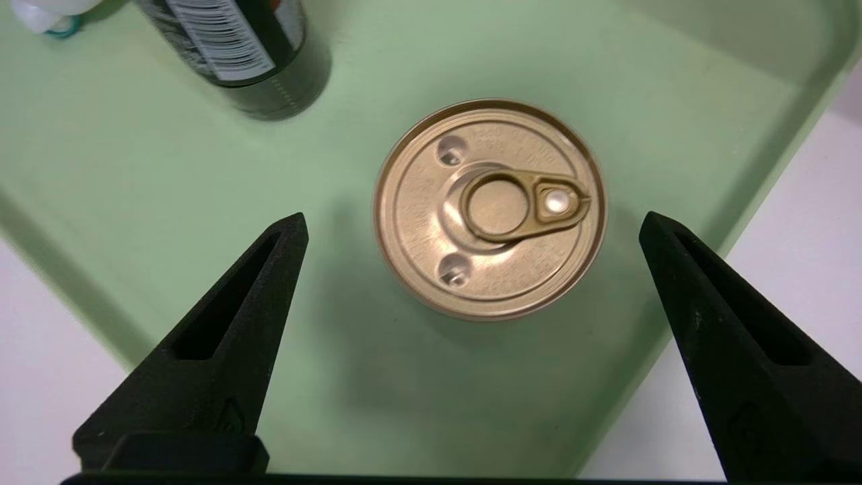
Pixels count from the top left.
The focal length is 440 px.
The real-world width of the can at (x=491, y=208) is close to 66mm.
